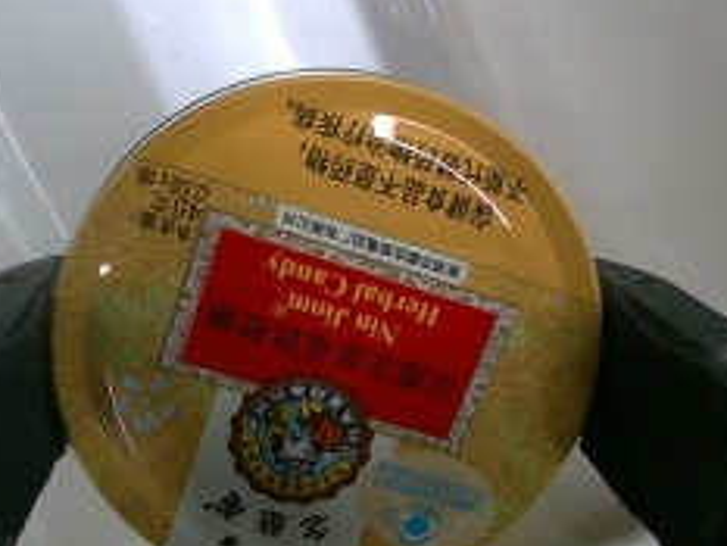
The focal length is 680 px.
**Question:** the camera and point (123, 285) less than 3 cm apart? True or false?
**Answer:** False.

